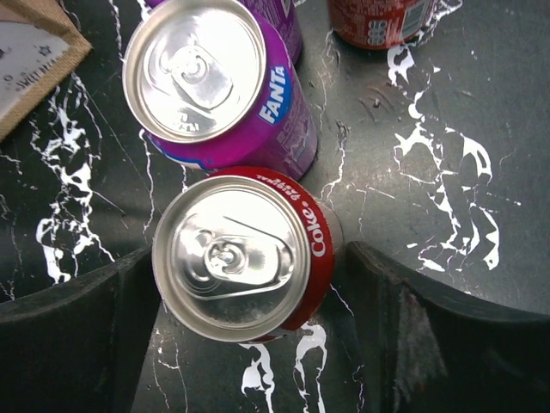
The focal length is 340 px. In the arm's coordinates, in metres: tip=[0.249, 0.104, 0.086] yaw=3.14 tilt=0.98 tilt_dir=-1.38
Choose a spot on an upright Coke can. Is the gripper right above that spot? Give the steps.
Upright Coke can: at (232, 254)
Going straight down, the gripper lands at: (257, 247)
Gap right in the image: about 0.006 m (measured in the arm's xy plane; from this camera angle, the point appears left of the landing spot)
Gap up in the image: about 0.000 m
Image right, in the arm's axes = (cos(yaw), sin(yaw)) = (cos(3.14), sin(3.14)) = (-1.000, 0.002)
Image up, in the arm's axes = (-sin(yaw), cos(yaw)) = (-0.002, -1.000)
Move = gap right * image right + gap up * image up = 0.006 * (-1.000, 0.002) + 0.000 * (-0.002, -1.000) = (-0.006, 0.000) m
New position = tip + move = (0.249, 0.104) + (-0.006, 0.000) = (0.243, 0.104) m
Length of the move = sqrt((-0.006)^2 + 0.000^2) = 0.006 m
Lined up (within 0.02 m)? 0.006 < 0.02, so yes
